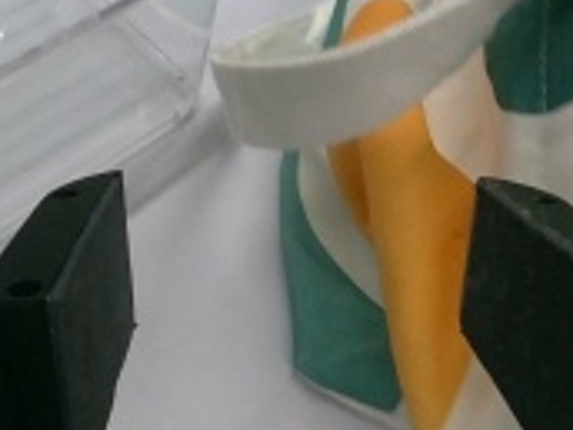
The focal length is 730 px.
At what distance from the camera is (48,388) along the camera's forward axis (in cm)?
7.8

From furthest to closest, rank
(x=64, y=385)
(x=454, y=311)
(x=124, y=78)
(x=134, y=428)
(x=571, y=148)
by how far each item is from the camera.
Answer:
1. (x=124, y=78)
2. (x=134, y=428)
3. (x=454, y=311)
4. (x=571, y=148)
5. (x=64, y=385)

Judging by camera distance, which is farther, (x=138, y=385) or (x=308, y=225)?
(x=308, y=225)

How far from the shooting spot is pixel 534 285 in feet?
0.31

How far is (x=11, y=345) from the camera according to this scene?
0.08 m

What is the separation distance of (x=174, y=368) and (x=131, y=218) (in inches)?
2.17

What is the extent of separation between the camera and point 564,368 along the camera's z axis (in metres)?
0.09

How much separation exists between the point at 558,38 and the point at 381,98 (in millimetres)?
40

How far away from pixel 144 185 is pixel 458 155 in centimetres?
11.5

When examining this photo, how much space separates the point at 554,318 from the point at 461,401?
9.5 cm

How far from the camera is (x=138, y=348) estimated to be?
0.22m

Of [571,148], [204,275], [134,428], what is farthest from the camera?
[204,275]

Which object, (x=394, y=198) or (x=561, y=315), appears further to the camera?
(x=394, y=198)

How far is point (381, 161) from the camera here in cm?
19.0

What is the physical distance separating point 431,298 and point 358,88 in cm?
5.6

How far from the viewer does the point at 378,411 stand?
0.735ft

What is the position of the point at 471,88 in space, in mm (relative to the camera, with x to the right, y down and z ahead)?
(47, -32, 188)

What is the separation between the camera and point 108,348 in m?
0.10

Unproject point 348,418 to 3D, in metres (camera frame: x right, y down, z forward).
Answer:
(0.019, 0.065, 0.228)

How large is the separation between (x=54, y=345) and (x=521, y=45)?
0.14 meters

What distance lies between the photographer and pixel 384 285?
0.19 metres

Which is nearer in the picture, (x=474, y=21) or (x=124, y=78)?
(x=474, y=21)

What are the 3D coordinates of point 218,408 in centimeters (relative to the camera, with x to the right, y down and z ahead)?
(-2.1, 6.0, 22.0)
